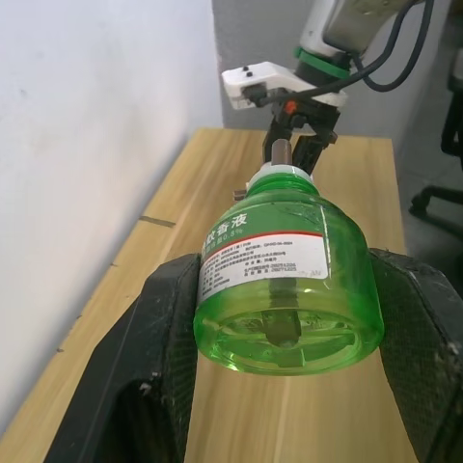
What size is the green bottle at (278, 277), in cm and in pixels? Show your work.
Real span: about 5.7 cm
Edges: (257, 173), (298, 374)
Span in the image = sqrt((298 - 257)^2 + (374 - 173)^2) = 205 px
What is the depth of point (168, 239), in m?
0.423
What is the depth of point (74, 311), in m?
0.383
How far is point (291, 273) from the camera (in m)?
0.071
